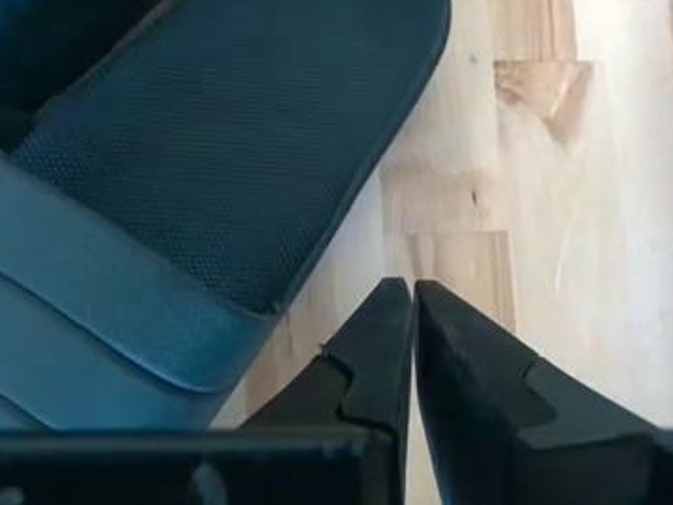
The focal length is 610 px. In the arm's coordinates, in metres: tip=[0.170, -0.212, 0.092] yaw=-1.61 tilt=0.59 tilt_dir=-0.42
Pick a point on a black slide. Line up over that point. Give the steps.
Black slide: at (96, 240)
Spot straight below the gripper: (316, 310)
Error right in the picture ≈ -0.060 m
Error up in the picture ≈ 0.015 m
Picture right, in the arm's axes = (cos(yaw), sin(yaw)) = (cos(-1.61), sin(-1.61)) = (-0.039, -0.999)
Picture up, in the arm's axes = (-sin(yaw), cos(yaw)) = (0.999, -0.039)
Move = error right * picture right + error up * picture up = -0.060 * (-0.039, -0.999) + 0.015 * (0.999, -0.039) = (0.017, 0.059) m
New position = tip + move = (0.170, -0.212) + (0.017, 0.059) = (0.187, -0.153) m
Distance to move = sqrt(0.017^2 + 0.059^2) = 0.061 m
Lined up before moving (within 0.02 m)? 0.061 >= 0.02, so no
